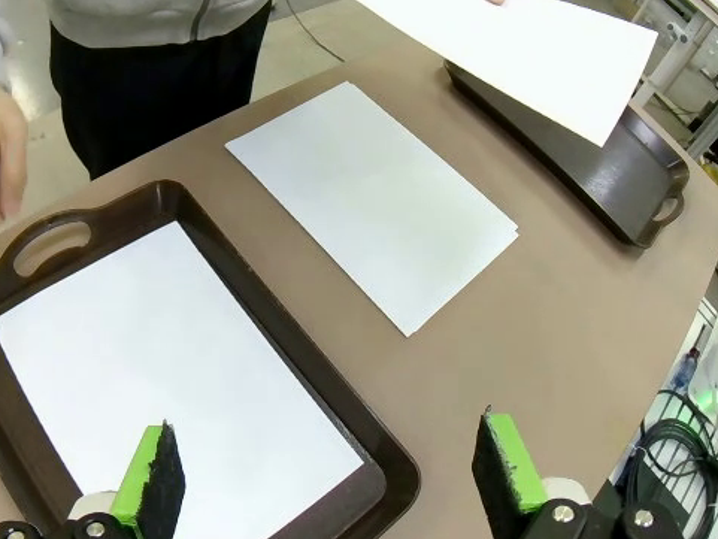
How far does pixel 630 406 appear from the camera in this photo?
0.560 m

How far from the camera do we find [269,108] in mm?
634

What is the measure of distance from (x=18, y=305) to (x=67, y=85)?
0.384 meters

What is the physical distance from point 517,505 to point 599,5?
4086 mm

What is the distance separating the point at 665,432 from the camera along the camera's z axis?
0.705m

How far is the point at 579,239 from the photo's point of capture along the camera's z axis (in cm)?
66.5

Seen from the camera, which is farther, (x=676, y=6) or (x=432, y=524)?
(x=676, y=6)

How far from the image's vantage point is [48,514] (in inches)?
13.85

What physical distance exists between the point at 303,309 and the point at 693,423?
676 mm

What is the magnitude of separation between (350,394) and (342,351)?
0.180 feet

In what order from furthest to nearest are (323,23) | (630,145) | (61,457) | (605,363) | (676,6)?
(676,6), (323,23), (630,145), (605,363), (61,457)

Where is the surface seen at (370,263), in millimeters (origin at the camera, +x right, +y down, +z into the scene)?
(12, -6, 559)

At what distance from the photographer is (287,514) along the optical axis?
16.24 inches

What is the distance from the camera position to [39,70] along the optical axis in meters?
1.740

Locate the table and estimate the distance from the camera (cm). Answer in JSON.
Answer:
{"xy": [554, 351], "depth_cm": 56.8}

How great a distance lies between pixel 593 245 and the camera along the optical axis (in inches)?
26.23

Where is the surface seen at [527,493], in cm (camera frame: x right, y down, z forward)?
(3.5, 4.6, 10.1)

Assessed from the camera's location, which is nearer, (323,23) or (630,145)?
(630,145)
